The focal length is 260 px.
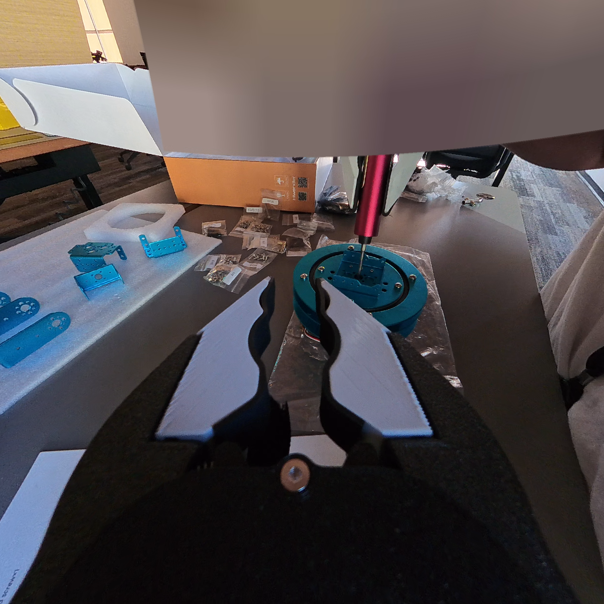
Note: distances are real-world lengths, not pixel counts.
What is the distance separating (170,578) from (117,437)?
34 mm

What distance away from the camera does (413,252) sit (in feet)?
1.334

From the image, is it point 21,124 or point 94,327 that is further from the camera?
point 21,124

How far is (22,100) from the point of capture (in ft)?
1.494

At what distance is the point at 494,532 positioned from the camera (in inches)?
1.87

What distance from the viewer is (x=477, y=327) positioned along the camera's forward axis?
30.0cm

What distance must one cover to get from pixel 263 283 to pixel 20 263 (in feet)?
1.487

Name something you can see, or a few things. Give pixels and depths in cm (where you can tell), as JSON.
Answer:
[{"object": "orange box", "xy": [237, 179], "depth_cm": 48.3}, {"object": "blue bracket", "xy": [355, 284], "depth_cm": 21.8}, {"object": "clear plastic bag", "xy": [436, 351]}, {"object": "white foam sheet", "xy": [55, 348], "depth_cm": 26.2}]

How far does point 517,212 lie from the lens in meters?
0.528

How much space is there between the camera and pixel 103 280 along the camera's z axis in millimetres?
334

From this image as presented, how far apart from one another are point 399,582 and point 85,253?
441 millimetres

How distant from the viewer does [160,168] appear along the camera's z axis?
301.4 centimetres

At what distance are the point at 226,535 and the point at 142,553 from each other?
13mm

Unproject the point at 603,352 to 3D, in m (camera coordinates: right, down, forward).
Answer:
(0.228, 0.038, 0.202)

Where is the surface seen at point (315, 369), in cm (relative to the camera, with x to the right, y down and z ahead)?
(1.3, 6.5, 25.5)

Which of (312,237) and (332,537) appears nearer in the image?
(332,537)

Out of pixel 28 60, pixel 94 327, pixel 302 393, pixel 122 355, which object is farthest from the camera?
pixel 28 60

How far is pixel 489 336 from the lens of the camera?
0.291m
